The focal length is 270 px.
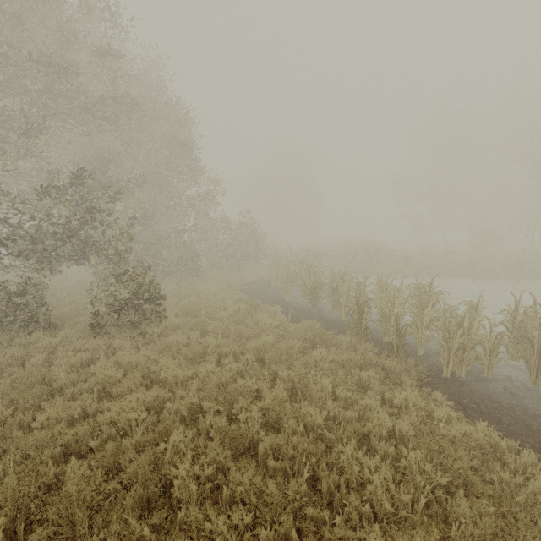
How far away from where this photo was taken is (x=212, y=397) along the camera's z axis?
5.19 meters

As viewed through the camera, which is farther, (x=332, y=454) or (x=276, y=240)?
(x=276, y=240)

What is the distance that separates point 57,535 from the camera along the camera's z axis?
3.35 m

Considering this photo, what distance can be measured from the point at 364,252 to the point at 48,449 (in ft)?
64.7

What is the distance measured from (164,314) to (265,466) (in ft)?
21.3

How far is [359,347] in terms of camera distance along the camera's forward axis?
7.30m

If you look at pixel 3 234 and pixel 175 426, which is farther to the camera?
pixel 3 234

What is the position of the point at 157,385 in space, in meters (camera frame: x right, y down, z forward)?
(-2.41, 2.47, 5.78)

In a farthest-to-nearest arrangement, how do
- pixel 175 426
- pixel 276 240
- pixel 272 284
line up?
pixel 276 240, pixel 272 284, pixel 175 426

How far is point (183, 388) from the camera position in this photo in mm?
6043

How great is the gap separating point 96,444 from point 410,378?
21.0 ft

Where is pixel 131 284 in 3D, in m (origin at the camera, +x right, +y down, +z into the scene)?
(-4.86, 0.49, 9.45)

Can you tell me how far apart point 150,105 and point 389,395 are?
673 inches

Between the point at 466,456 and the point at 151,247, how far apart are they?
16780 mm

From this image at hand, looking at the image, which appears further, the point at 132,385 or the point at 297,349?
the point at 297,349

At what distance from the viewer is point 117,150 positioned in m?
15.2

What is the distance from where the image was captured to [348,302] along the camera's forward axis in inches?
410

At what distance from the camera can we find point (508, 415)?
17.5 feet

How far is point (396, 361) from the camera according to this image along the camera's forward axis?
22.2ft

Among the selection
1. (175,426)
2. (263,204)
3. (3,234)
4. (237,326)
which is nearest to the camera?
(175,426)

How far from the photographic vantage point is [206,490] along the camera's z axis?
372 cm

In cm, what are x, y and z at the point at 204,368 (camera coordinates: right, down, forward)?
(-152, 226, 627)

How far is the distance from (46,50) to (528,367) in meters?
18.6
